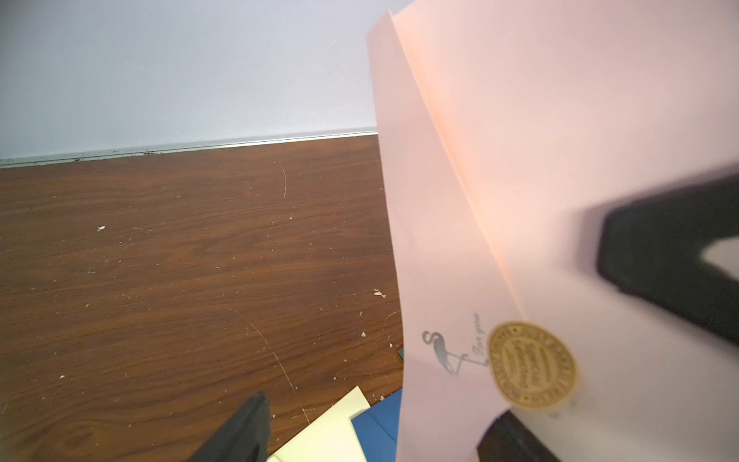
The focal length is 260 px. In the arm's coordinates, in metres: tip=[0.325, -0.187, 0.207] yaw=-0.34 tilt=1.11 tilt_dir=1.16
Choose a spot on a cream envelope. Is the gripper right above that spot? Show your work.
Cream envelope: at (552, 109)
Where the gripper would land: (344, 434)
Error right in the picture ≈ 0.035 m
Error up in the picture ≈ 0.047 m
Picture right, in the arm's axes = (cos(yaw), sin(yaw)) = (cos(-0.34), sin(-0.34)) = (0.943, -0.333)
Picture up, in the arm's axes = (-sin(yaw), cos(yaw)) = (0.333, 0.943)
Move = error right × picture right + error up × picture up = 0.035 × (0.943, -0.333) + 0.047 × (0.333, 0.943) = (0.049, 0.033) m
Target = tip + move = (0.325, -0.187) + (0.049, 0.033) = (0.374, -0.154) m
Length of the move = √(0.049² + 0.033²) = 0.059 m
Lined up (within 0.02 m)? 0.059 ≥ 0.02, so no
